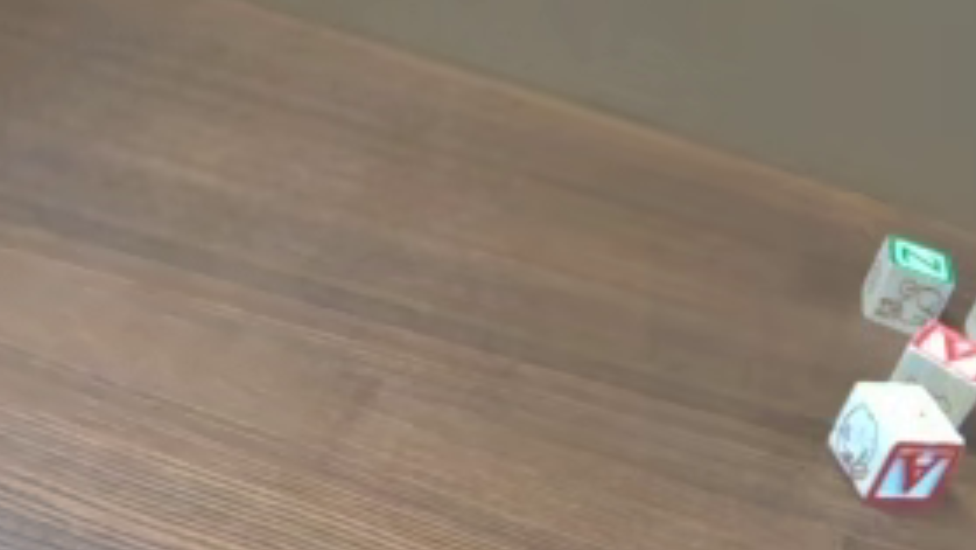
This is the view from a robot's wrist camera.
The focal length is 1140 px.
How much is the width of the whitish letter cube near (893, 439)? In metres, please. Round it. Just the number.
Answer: 0.04
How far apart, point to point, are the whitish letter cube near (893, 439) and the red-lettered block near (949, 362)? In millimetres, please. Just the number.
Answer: 64
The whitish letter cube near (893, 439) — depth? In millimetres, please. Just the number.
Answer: 384
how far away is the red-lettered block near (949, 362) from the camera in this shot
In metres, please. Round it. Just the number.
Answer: 0.43
